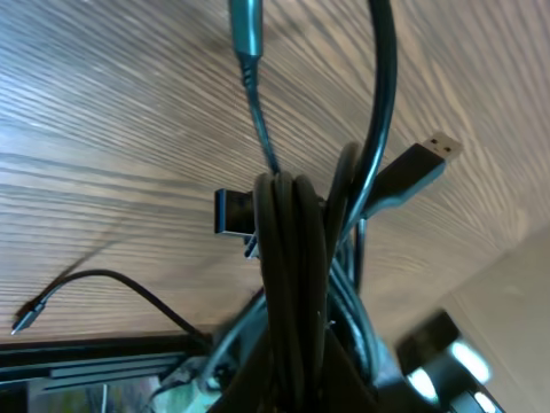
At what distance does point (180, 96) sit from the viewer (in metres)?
0.200

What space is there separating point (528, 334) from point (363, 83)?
0.766m

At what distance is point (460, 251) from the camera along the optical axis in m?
0.626

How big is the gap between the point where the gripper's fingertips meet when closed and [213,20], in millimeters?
149

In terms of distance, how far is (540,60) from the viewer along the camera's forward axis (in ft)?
0.963

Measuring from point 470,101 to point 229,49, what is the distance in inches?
8.60

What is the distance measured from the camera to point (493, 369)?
2.503ft

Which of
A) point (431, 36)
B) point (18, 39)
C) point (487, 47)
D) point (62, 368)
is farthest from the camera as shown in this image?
point (62, 368)

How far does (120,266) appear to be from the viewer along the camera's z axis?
0.290 metres

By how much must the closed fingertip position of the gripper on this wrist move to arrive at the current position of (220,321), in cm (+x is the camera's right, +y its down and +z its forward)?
(-7.0, 10.0, 34.5)

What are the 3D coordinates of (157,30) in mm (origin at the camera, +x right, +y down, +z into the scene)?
(-52, -79, 170)

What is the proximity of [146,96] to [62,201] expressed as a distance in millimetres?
83

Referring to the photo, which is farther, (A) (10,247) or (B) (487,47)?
(B) (487,47)

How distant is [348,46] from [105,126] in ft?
0.462

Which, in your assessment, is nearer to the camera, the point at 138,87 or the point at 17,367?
the point at 138,87

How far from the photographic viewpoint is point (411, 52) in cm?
23.5

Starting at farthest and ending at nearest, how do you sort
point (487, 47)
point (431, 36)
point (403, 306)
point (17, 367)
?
1. point (403, 306)
2. point (17, 367)
3. point (487, 47)
4. point (431, 36)

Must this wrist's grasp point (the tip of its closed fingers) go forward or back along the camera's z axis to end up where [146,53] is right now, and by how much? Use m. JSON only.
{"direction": "forward", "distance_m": 0.081}

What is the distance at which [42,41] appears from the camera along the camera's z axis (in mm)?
158

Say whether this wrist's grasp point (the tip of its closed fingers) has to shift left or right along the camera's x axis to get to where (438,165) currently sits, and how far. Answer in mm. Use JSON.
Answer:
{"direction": "right", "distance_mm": 48}

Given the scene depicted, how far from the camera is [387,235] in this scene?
17.53 inches

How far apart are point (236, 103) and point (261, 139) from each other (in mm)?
35

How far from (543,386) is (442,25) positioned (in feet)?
2.605

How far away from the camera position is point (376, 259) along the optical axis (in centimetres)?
48.9

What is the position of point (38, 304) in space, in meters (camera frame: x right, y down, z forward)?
(-0.172, 0.072, 0.286)

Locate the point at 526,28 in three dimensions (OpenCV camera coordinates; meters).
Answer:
(0.186, -0.132, 0.258)
